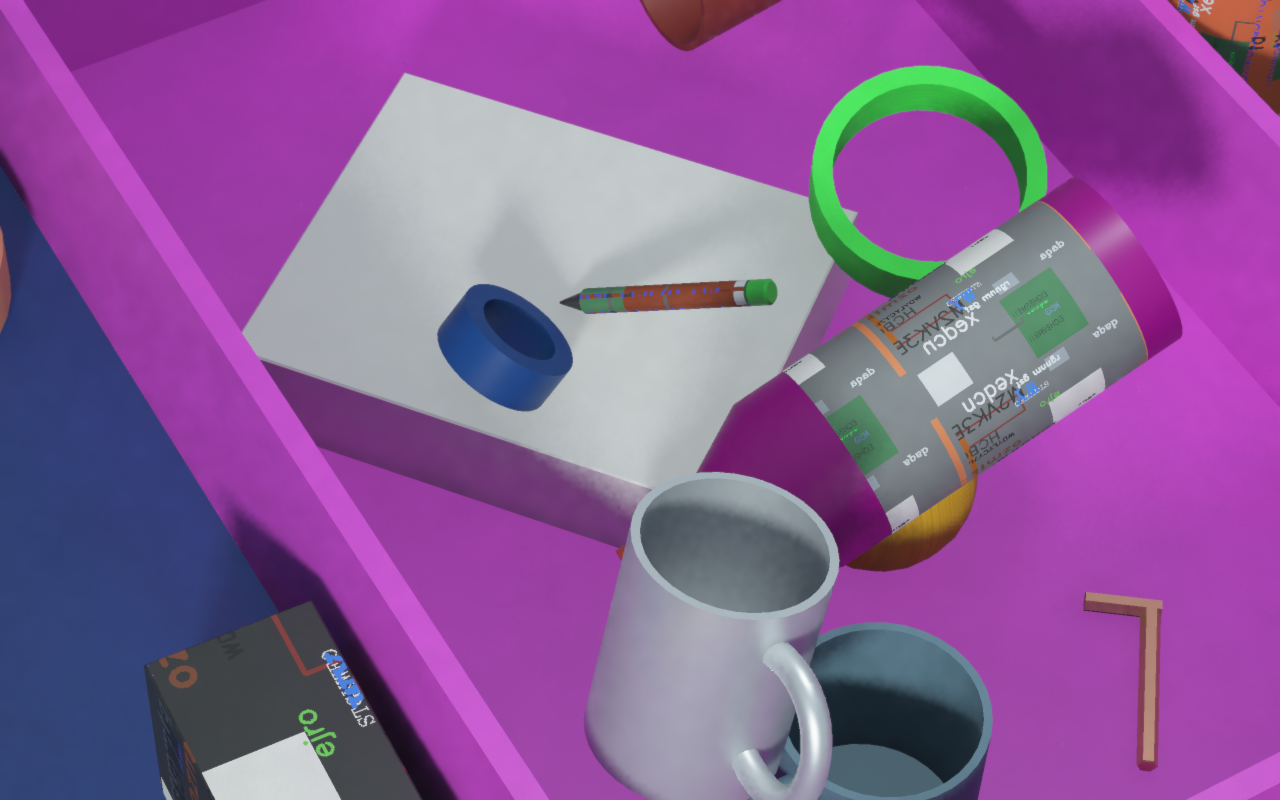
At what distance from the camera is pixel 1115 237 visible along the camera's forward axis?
44.89 inches

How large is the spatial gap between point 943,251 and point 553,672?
0.265 meters

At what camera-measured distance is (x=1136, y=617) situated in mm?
1244

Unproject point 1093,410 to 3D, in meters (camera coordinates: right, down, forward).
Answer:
(0.180, 0.004, 1.308)

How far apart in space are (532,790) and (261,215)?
389 mm

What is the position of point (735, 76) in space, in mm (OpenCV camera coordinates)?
(41, -139, 1420)

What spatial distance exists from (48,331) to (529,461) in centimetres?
21.9

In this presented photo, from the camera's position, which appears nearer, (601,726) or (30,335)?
(601,726)

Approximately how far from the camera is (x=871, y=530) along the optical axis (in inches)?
45.06

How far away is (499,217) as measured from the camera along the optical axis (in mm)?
1303

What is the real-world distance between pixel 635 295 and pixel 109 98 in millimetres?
281

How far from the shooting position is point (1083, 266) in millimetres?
1139

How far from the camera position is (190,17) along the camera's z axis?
4.668ft

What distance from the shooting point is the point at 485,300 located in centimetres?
122.8

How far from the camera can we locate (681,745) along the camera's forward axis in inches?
41.80

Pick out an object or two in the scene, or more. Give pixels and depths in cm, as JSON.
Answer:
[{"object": "mug", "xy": [705, 665], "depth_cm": 103.8}]

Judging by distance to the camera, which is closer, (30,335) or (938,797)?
(938,797)

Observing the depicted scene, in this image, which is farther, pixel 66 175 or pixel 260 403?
pixel 66 175
